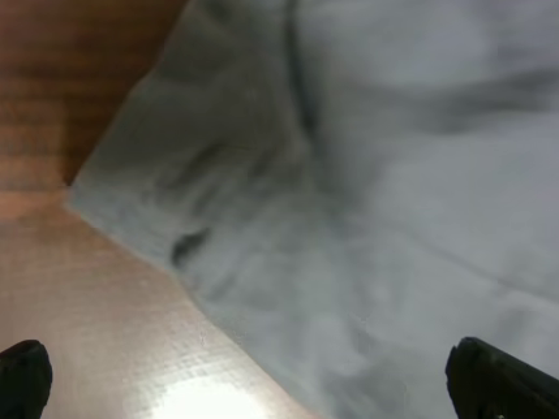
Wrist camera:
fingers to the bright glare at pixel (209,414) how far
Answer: 12.2cm
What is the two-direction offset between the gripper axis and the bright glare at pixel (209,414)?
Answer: 1.9cm left / 10.1cm down
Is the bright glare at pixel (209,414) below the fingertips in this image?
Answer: yes
